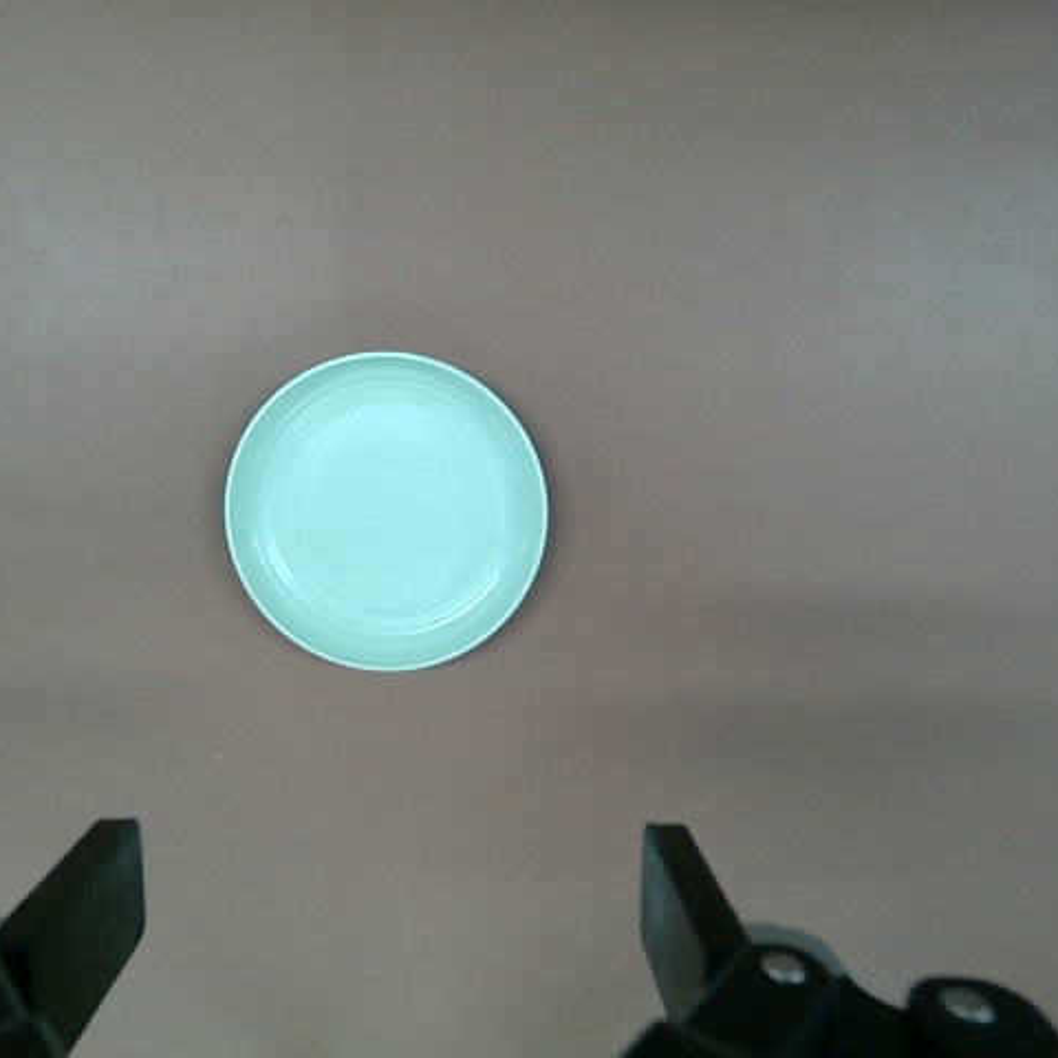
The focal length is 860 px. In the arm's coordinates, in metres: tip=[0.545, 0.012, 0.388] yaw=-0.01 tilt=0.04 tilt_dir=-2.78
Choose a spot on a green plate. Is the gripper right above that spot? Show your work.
Green plate: at (386, 483)
Going straight down, the gripper lands at: (458, 547)
Offset right in the image ≈ -0.045 m
Offset up in the image ≈ 0.042 m
Image right, in the arm's axes = (cos(yaw), sin(yaw)) = (cos(-0.01), sin(-0.01)) = (1.000, -0.010)
Image up, in the arm's axes = (-sin(yaw), cos(yaw)) = (0.010, 1.000)
Move = offset right × image right + offset up × image up = -0.045 × (1.000, -0.010) + 0.042 × (0.010, 1.000) = (-0.045, 0.042) m
Goal = tip + move = (0.545, 0.012) + (-0.045, 0.042) = (0.500, 0.054) m
Distance to move = √((-0.045)² + 0.042²) = 0.062 m
Lined up (within 0.02 m)? 0.062 ≥ 0.02, so no
